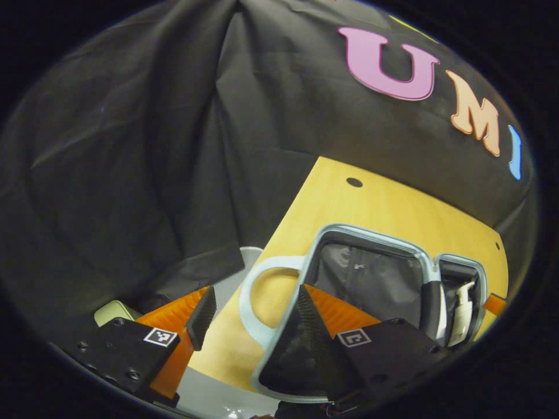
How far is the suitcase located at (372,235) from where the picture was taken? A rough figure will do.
28 centimeters

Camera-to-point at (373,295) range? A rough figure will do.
22 centimeters

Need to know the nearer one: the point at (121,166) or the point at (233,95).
the point at (121,166)

